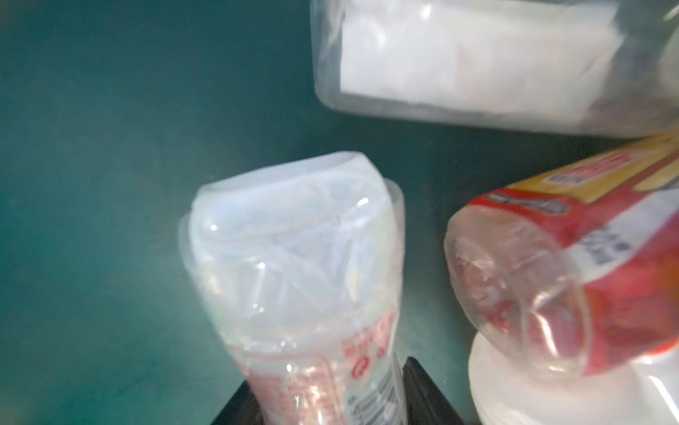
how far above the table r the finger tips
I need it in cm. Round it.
approx. 3 cm
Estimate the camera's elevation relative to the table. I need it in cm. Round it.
approx. 11 cm
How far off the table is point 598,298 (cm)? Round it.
approx. 6 cm
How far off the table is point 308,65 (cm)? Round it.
approx. 0 cm
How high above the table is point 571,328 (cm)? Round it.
approx. 6 cm
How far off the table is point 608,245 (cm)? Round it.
approx. 5 cm
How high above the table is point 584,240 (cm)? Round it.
approx. 5 cm
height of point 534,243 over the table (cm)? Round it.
approx. 5 cm
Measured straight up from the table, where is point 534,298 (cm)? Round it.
approx. 5 cm
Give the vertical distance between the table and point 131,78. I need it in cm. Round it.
approx. 0 cm
